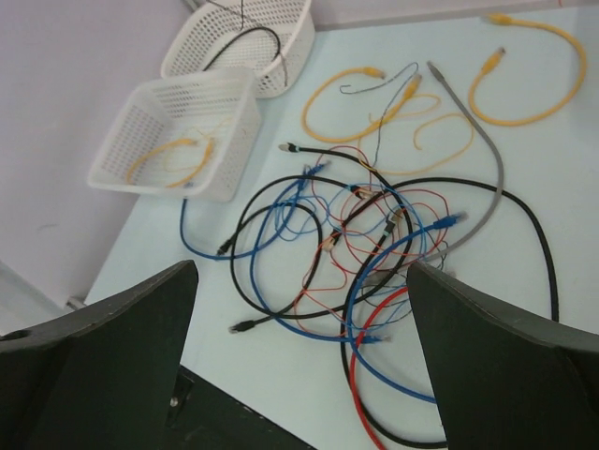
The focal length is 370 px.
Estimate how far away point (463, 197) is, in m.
0.495
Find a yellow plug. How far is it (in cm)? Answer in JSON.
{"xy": [493, 60], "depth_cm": 55.0}
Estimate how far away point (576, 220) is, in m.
0.425
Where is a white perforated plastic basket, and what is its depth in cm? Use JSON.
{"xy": [202, 107], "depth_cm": 79.3}
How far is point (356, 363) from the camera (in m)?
0.472
